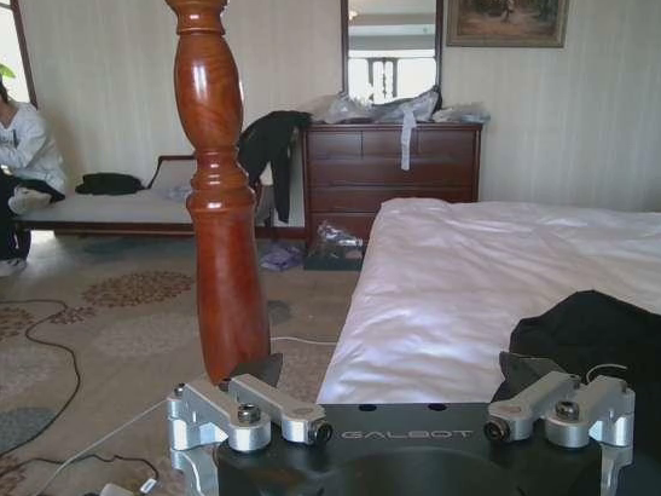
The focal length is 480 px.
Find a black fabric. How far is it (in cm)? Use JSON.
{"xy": [97, 183], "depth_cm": 353.2}
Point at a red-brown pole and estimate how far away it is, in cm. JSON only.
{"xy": [208, 86], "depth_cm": 56.1}
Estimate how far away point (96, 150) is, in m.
3.706
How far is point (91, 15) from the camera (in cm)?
344.7
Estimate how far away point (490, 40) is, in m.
3.313
